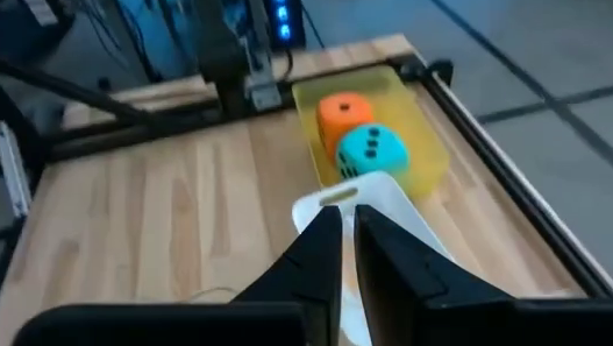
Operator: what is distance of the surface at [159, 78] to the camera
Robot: 179.9 cm
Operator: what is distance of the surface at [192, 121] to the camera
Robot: 70.6 cm
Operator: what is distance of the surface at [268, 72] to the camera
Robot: 76.7 cm
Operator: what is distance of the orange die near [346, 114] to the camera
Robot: 57.6 cm
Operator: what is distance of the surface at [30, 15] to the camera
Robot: 157.4 cm
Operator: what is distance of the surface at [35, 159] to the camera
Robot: 67.2 cm
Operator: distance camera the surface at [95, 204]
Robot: 61.9 cm
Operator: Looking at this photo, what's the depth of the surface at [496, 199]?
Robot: 53.9 cm
